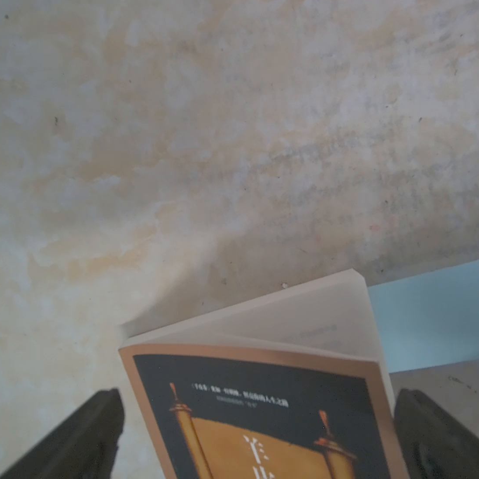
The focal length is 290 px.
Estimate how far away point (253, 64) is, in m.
0.159
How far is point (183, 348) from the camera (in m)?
0.141
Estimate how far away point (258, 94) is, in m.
0.161
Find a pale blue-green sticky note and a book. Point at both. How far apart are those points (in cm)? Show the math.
Pale blue-green sticky note: at (432, 310), depth ≈ 17.3 cm
Book: at (260, 381), depth ≈ 12.8 cm
Gap in the image plane ≈ 10.5 cm
Depth gap = 17.3 - 12.8 = 4.5 cm
Total distance = √(gap in the image plane² + depth gap²) = √(10.5² + 4.5²) = 11.4 cm
